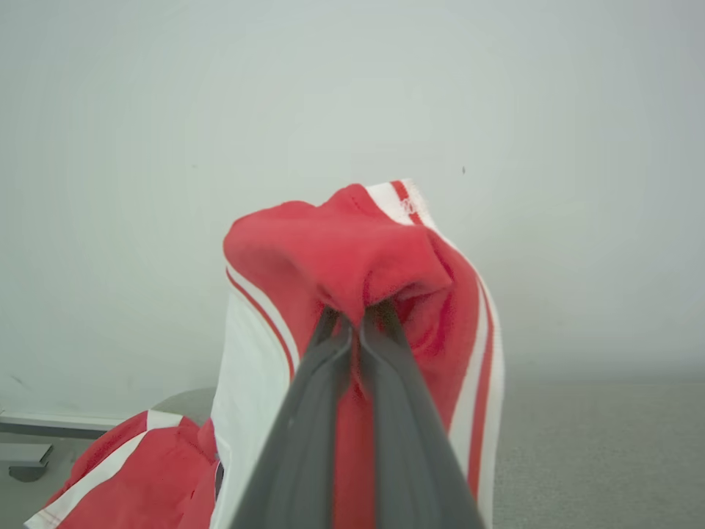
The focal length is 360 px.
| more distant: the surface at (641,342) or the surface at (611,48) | surface at (641,342) |
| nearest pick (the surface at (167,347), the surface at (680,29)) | surface at (680,29) |
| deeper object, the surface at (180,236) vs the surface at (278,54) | surface at (180,236) |
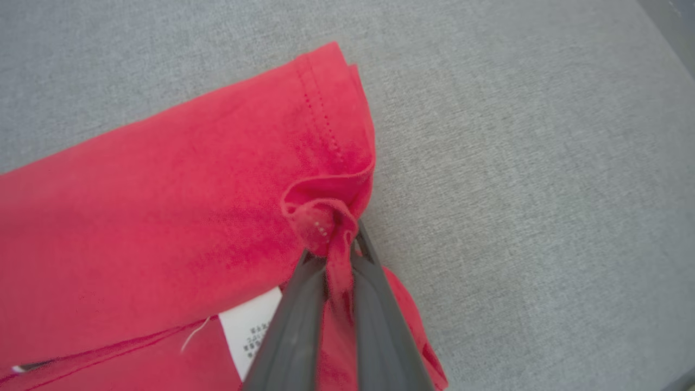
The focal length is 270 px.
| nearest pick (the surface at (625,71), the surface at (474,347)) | surface at (474,347) |
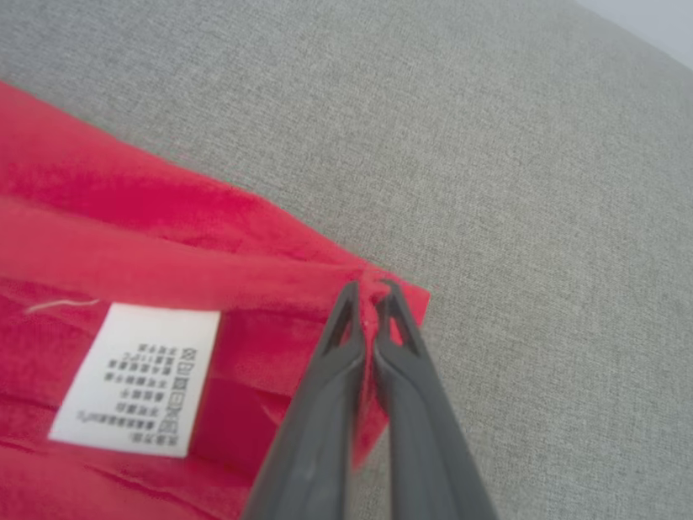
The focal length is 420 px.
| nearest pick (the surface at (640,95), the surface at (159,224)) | surface at (159,224) |
